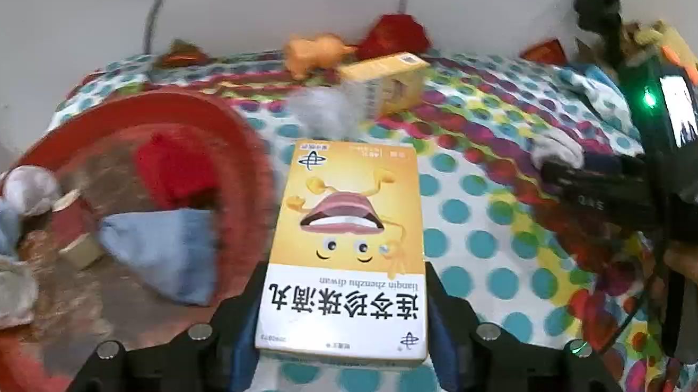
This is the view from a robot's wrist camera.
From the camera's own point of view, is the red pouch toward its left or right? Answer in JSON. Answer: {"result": "left"}
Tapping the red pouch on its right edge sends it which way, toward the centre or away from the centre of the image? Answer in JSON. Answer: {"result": "away from the centre"}
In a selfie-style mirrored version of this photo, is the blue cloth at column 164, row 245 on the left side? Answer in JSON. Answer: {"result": "no"}
